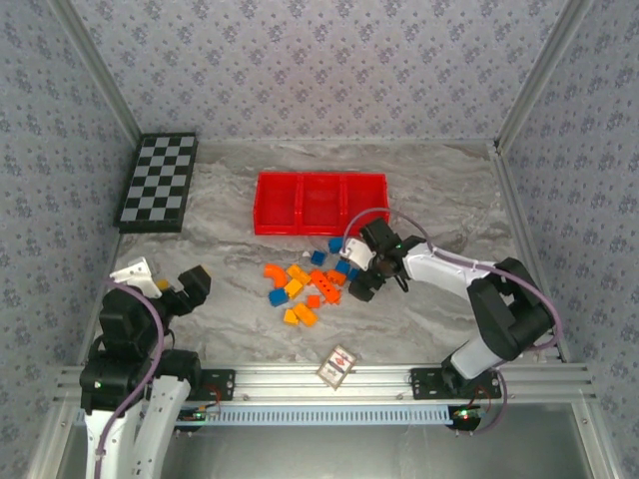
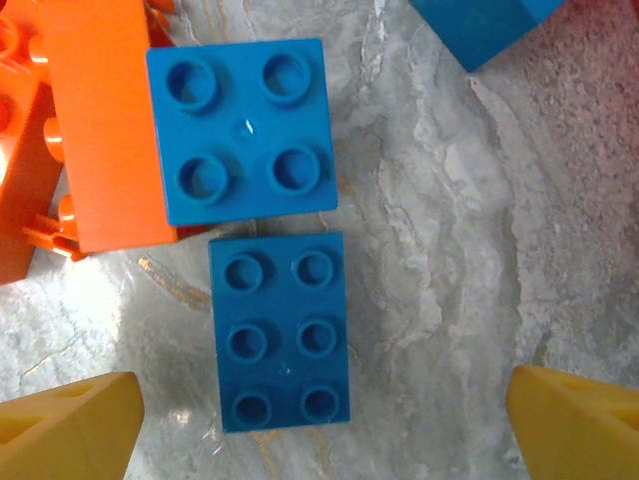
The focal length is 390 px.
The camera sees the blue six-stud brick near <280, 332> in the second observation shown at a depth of 3.6 inches.
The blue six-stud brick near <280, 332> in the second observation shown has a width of 1.2 inches.
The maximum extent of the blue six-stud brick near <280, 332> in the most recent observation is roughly 1.8 inches.
